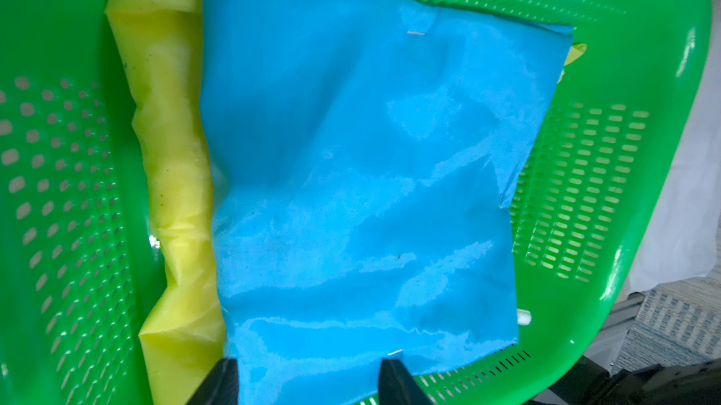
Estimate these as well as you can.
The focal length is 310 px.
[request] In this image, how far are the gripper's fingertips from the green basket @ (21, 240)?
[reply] About 9.6 centimetres.
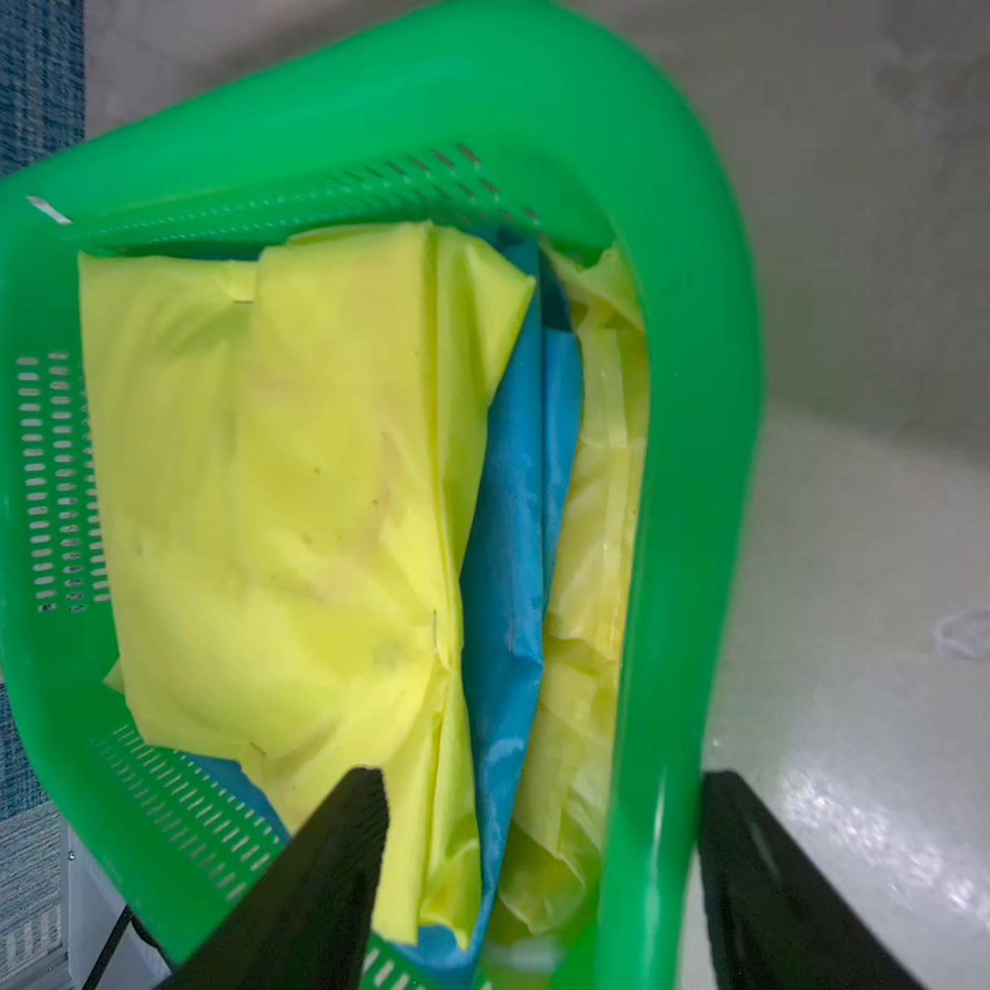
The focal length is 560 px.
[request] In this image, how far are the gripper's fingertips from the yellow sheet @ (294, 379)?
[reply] About 13.4 centimetres.
